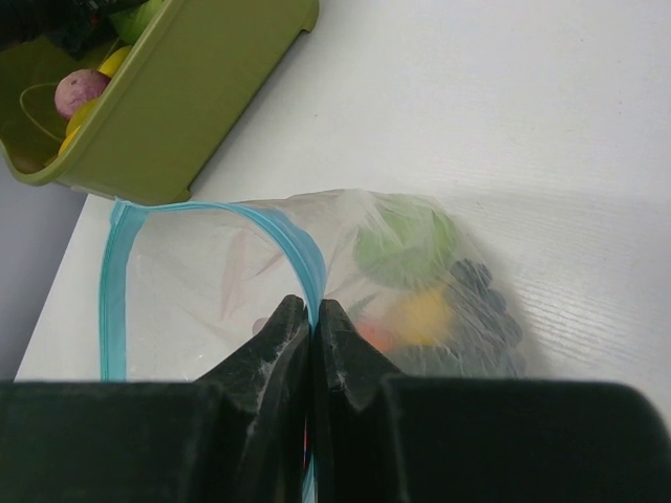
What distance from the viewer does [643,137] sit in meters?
0.335

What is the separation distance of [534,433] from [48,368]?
726 millimetres

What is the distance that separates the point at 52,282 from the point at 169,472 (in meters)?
0.794

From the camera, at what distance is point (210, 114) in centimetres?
48.7

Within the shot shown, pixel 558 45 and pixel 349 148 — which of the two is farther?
pixel 349 148

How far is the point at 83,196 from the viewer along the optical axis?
27.39 inches

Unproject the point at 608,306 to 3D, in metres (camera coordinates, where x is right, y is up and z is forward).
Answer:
(0.190, -0.038, 0.321)

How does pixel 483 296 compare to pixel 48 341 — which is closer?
pixel 483 296

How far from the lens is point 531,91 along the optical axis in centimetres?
38.3

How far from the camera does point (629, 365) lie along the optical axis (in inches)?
12.11

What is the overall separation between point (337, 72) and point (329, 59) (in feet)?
0.074

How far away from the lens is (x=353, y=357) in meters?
0.092

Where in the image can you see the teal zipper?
(112,275)

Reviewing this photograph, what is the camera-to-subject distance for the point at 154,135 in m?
0.452

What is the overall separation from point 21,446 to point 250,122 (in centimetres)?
53.5

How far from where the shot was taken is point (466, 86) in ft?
1.352

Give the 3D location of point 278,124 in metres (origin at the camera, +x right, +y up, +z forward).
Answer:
(-0.065, 0.144, 0.510)

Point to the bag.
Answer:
[408, 268]

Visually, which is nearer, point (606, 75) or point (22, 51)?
point (606, 75)
